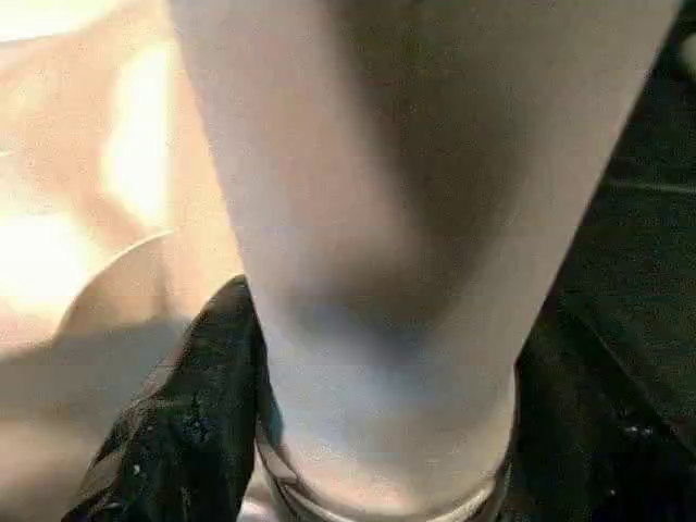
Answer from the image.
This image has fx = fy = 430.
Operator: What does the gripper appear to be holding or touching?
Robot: It appears to be holding a large, smooth, pale grey object that narrows toward the bottom of the view.
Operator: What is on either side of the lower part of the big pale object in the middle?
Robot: A dark, shiny gripper finger is on each side of it.
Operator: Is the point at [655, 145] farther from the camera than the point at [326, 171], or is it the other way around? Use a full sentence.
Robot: Comparing the point at [655, 145] with the point at [326, 171], the object at greater depth is the point at [655, 145].
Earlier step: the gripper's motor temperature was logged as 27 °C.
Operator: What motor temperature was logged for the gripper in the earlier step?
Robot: The logged motor temperature was 27 °C.
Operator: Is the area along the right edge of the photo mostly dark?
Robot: Yes, mostly dark.
